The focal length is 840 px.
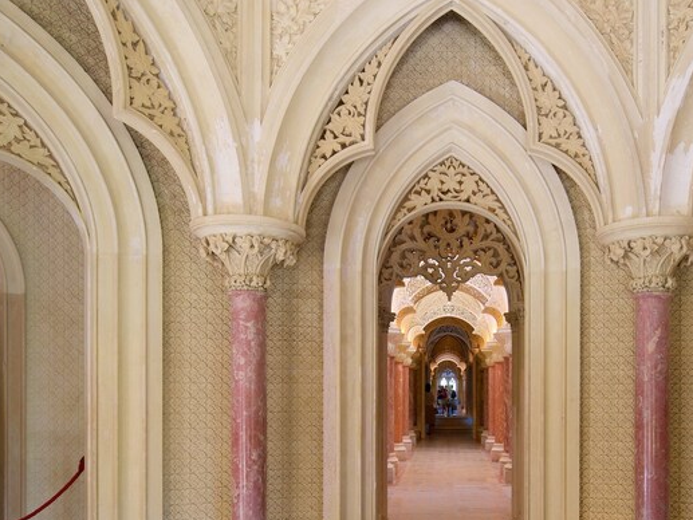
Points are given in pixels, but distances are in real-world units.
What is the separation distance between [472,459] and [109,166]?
13377mm

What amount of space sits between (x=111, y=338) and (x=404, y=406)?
565 inches

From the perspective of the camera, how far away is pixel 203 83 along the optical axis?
579cm

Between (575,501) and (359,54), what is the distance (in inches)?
144

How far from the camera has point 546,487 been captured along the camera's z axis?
629 centimetres

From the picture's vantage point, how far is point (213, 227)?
594 cm

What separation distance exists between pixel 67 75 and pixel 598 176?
12.2 ft

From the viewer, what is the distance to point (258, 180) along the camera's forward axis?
5.96 m

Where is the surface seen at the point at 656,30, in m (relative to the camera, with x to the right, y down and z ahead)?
(2.11, -1.57, 5.59)

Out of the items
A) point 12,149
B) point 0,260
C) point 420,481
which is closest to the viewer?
point 12,149

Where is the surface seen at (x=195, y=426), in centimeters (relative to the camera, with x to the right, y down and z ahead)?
(-109, 123, 631)

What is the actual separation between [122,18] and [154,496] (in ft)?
10.7

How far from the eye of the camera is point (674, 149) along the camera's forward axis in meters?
5.60

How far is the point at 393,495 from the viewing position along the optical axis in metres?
12.5

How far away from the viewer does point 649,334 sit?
5.72 m

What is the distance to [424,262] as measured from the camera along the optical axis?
25.4 ft

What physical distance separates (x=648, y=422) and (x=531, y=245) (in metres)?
1.64

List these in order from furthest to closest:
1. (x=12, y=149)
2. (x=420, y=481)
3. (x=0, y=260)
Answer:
(x=420, y=481) > (x=0, y=260) > (x=12, y=149)

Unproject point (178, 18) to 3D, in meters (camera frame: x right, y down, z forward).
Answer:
(-1.05, -1.54, 5.60)

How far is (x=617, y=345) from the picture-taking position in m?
6.21

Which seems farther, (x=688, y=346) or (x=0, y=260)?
(x=0, y=260)

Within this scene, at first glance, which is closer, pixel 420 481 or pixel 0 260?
pixel 0 260

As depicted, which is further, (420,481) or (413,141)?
(420,481)
